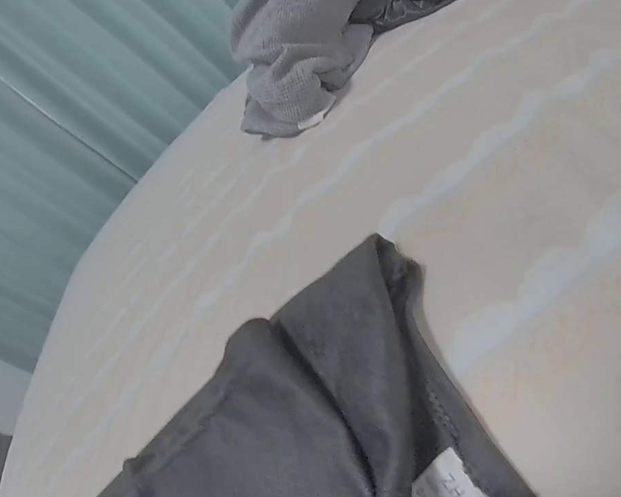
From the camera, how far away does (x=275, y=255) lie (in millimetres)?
217

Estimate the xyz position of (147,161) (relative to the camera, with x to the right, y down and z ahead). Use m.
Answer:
(-0.709, -0.394, 1.553)

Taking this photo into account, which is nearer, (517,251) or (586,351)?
(586,351)

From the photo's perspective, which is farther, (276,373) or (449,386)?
(276,373)

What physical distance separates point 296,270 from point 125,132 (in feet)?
5.175

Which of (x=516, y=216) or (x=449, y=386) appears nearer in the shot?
(x=449, y=386)

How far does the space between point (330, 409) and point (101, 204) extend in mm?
1814

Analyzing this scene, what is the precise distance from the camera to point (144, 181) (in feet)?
3.689

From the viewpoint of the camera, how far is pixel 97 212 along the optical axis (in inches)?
63.87

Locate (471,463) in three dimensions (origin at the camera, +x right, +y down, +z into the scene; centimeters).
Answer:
(4.2, 5.7, 7.7)

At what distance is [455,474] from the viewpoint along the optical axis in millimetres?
78

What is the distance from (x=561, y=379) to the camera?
75mm

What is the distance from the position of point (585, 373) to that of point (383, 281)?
71 mm

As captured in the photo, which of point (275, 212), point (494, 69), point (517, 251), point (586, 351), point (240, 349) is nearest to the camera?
point (586, 351)

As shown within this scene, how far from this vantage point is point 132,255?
0.535 metres

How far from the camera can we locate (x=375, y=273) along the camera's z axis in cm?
12.3

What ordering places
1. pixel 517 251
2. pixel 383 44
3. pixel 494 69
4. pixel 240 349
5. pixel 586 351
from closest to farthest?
pixel 586 351 < pixel 517 251 < pixel 240 349 < pixel 494 69 < pixel 383 44

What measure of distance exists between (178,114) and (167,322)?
55.34 inches

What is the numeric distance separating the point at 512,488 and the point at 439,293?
0.071 meters

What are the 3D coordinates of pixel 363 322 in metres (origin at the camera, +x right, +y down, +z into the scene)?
(0.017, 0.024, 0.116)

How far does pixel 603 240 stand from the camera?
9.0cm

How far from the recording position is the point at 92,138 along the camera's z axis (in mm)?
1443

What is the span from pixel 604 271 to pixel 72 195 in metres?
1.908
